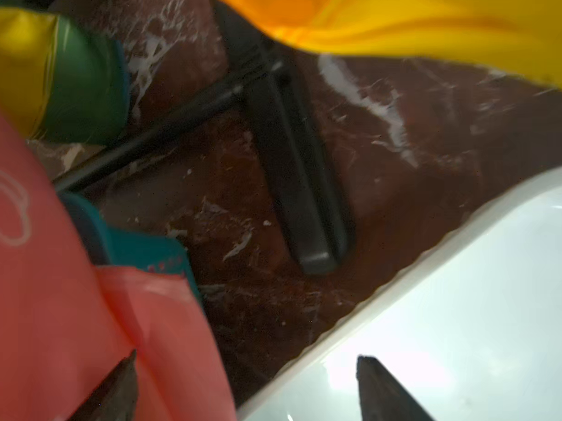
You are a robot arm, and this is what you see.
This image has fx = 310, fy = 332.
Prompt: Can you confirm the white tray @ (528, 307) lies to the right of the end effector?
Response: Yes

Prompt: Approach-axis distance from fingertips to the white tray @ (528, 307), please. In meters, please.
Response: 0.058 m

